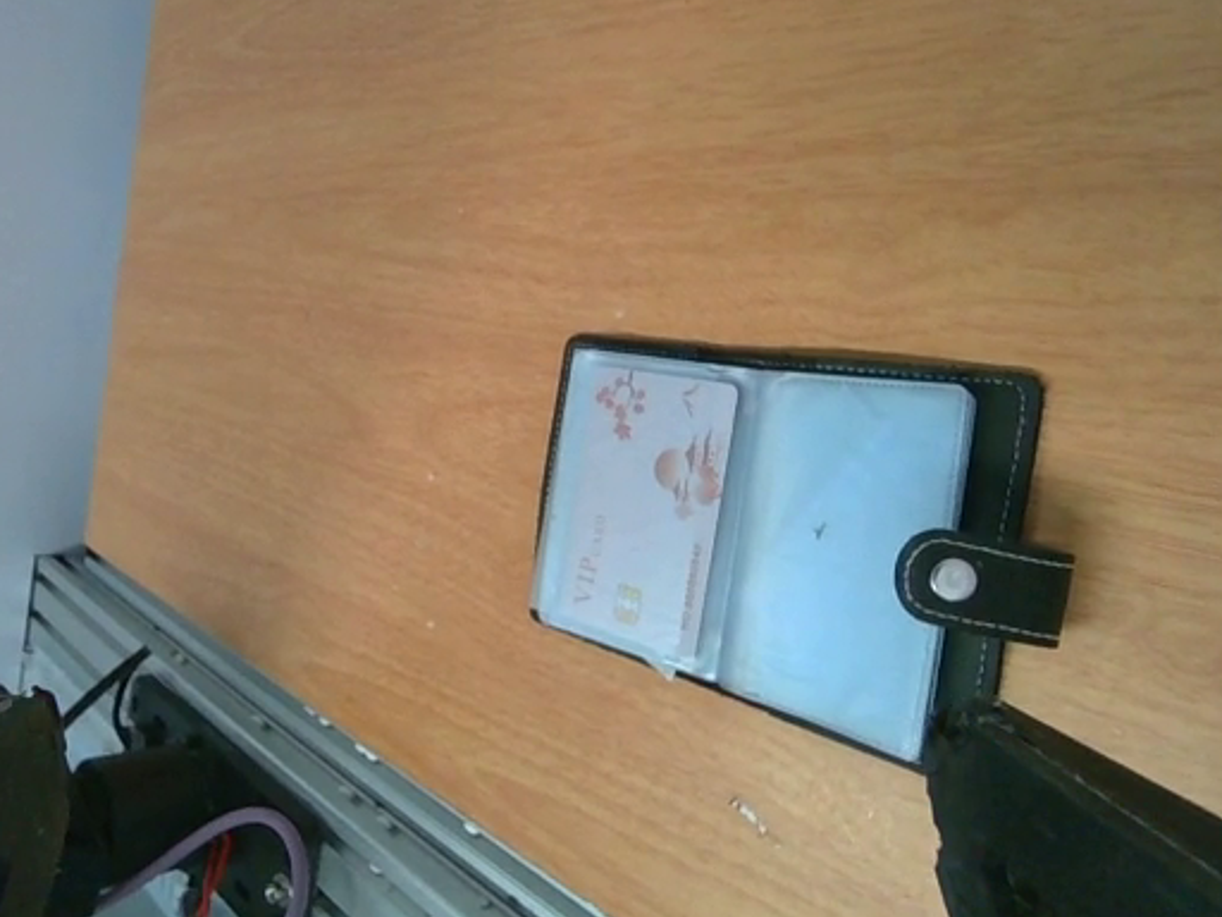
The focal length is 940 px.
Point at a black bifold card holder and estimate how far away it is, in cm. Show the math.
Pixel: (784, 528)
Endpoints: (788, 717), (825, 353)
Size in the image = √((825 − 788)² + (717 − 353)²) = 366 px
True size ≈ 10.3 cm
Distance = focal length × true size ÷ size in the image = 940 × 10.3 ÷ 366 = 26.5 cm
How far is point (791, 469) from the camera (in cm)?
26.6
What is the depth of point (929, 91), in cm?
25.2
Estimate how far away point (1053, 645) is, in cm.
20.9
